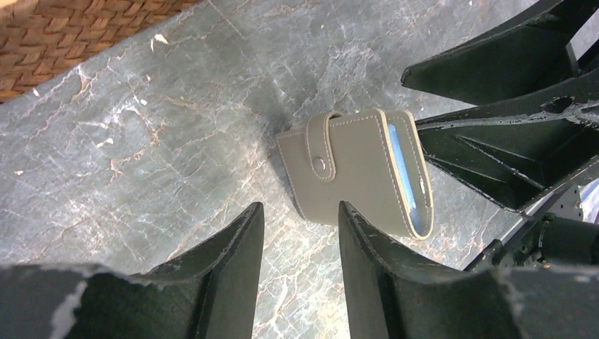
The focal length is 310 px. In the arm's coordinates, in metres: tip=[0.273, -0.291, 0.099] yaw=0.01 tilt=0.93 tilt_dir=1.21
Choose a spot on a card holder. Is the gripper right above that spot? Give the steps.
Card holder: at (346, 166)
Going straight down, the gripper lands at: (250, 192)
Gap right in the picture ≈ 0.037 m
Gap up in the picture ≈ 0.020 m
Picture right, in the arm's axes = (cos(yaw), sin(yaw)) = (cos(0.01), sin(0.01)) = (1.000, 0.010)
Picture up, in the arm's axes = (-sin(yaw), cos(yaw)) = (-0.010, 1.000)
Move = gap right · picture right + gap up · picture up = 0.037 · (1.000, 0.010) + 0.020 · (-0.010, 1.000) = (0.037, 0.020) m
New position = tip + move = (0.273, -0.291) + (0.037, 0.020) = (0.310, -0.271) m
Distance to move = √(0.037² + 0.020²) = 0.042 m
Lined up (within 0.02 m)? 0.042 ≥ 0.02, so no
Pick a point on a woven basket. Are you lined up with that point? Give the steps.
Woven basket: at (55, 31)
Going straight down, the gripper lands at: (250, 192)
Gap right in the picture ≈ -0.101 m
Gap up in the picture ≈ 0.080 m
Picture right, in the arm's axes = (cos(yaw), sin(yaw)) = (cos(0.01), sin(0.01)) = (1.000, 0.010)
Picture up, in the arm's axes = (-sin(yaw), cos(yaw)) = (-0.010, 1.000)
Move = gap right · picture right + gap up · picture up = -0.101 · (1.000, 0.010) + 0.080 · (-0.010, 1.000) = (-0.102, 0.079) m
New position = tip + move = (0.273, -0.291) + (-0.102, 0.079) = (0.171, -0.212) m
Distance to move = √((-0.102)² + 0.079²) = 0.129 m
Lined up (within 0.02 m)? 0.129 ≥ 0.02, so no
